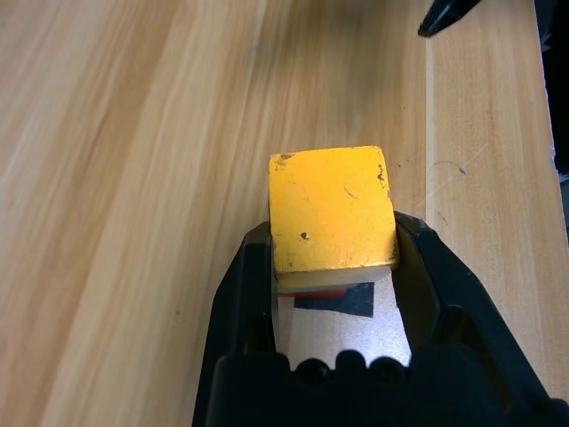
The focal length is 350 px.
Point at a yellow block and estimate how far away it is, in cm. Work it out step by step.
Position in the image: (332, 220)
Opposite edges: (271, 224), (393, 213)
Span in pixels = √((393 − 271)² + (224 − 213)²) = 122 px
Physical span ≈ 4.0 cm
Distance from the camera = focal length × physical span ÷ span in pixels = 350 × 4.0 ÷ 122 = 11.5 cm
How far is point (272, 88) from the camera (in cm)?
28.0
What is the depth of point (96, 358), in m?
0.213
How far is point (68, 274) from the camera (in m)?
0.231
